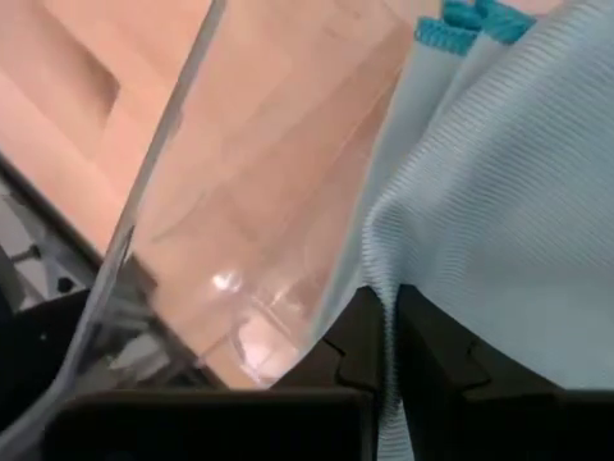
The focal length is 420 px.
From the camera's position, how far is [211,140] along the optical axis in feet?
0.576

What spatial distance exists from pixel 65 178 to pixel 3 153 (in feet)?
0.158

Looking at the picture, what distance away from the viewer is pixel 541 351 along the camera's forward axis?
4.63 inches

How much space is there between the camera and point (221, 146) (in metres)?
0.174

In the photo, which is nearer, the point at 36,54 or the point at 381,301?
the point at 381,301

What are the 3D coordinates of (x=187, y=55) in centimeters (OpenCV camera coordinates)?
(-4.6, -6.8, 16.6)

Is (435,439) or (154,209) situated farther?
(154,209)

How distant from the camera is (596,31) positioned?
0.082 meters

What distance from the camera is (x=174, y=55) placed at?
0.169 meters

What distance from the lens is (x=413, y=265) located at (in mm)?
106

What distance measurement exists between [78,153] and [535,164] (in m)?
0.208

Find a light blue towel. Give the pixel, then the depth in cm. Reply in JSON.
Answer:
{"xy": [598, 219], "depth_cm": 9.9}

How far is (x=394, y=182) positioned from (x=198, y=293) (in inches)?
5.58

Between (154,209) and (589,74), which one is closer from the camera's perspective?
(589,74)

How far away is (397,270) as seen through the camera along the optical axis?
10.0 centimetres

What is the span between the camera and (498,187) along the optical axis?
10.0cm

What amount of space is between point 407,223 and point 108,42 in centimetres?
15.6

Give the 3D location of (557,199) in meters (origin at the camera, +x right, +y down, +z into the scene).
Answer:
(0.063, -0.008, 0.099)
